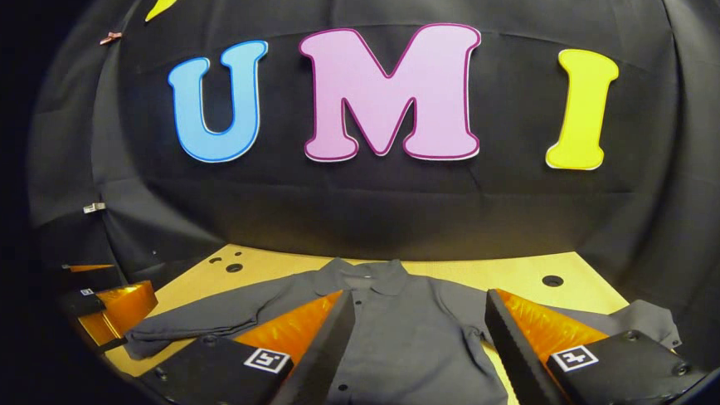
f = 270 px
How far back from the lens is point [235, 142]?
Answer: around 55.7 cm
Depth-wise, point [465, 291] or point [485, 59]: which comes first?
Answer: point [485, 59]
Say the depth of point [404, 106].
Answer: around 49.3 cm
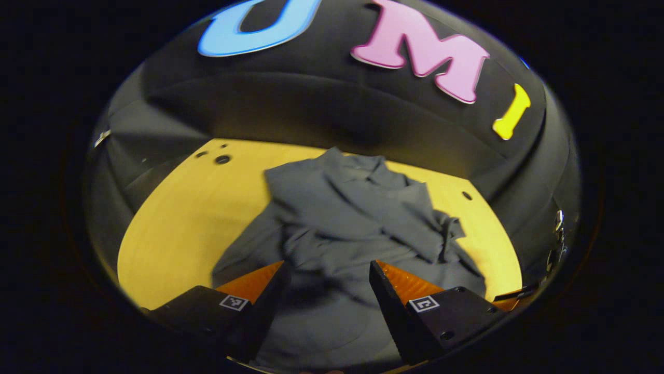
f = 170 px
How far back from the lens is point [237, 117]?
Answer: around 37.9 cm
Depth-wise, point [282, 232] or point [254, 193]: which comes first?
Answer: point [282, 232]
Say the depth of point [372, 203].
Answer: around 35.5 cm
